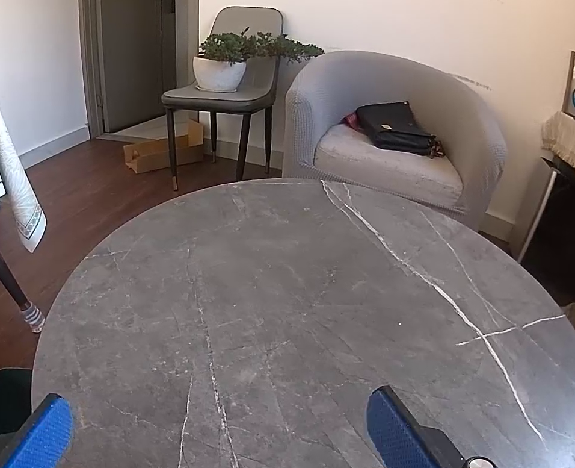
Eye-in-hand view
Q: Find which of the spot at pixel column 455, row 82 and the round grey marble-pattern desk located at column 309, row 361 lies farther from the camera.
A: The spot at pixel column 455, row 82 is farther.
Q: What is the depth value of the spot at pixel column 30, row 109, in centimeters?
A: Depth: 169.7 cm.
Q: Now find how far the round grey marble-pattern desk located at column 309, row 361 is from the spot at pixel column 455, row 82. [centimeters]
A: Estimated: 144.5 cm.
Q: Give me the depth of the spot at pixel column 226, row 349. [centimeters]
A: 22.6 cm, roughly.
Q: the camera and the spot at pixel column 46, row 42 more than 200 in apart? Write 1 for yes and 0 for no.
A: 0
